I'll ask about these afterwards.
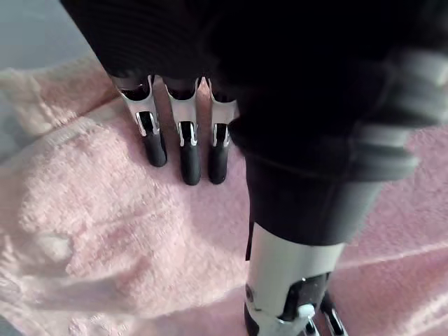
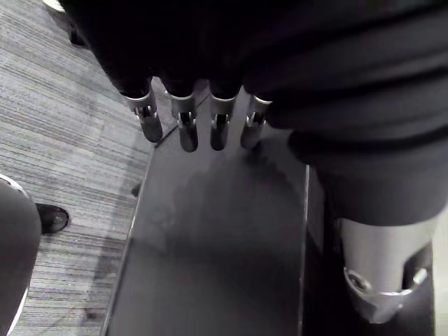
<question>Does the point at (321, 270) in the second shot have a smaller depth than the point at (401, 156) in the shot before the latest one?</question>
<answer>nope</answer>
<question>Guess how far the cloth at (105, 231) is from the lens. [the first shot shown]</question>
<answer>around 5.2 inches</answer>
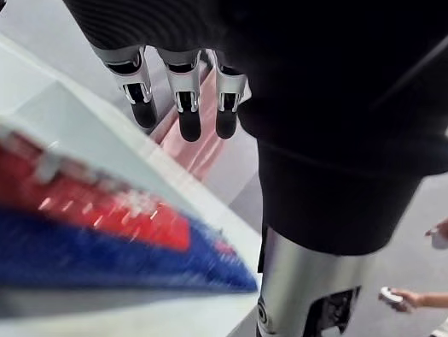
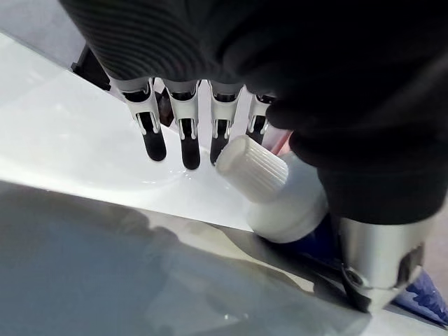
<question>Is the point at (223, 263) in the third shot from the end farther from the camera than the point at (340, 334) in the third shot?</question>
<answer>yep</answer>
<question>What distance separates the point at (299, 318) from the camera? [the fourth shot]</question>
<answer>around 4.4 inches</answer>
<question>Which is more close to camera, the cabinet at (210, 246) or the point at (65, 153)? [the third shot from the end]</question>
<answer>the cabinet at (210, 246)</answer>
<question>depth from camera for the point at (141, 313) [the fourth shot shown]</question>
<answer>around 2.5 inches</answer>
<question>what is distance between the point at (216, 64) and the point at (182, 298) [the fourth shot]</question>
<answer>around 3.1 inches</answer>
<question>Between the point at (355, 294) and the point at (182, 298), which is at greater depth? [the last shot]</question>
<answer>the point at (355, 294)</answer>
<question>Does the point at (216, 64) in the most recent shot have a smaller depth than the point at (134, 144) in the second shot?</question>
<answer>yep</answer>
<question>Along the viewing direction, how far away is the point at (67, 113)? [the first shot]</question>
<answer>around 4.7 inches</answer>
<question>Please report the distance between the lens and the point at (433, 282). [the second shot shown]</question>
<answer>around 4.0 inches</answer>
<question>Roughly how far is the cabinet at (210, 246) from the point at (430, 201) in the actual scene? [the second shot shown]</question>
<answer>around 6.0 inches</answer>
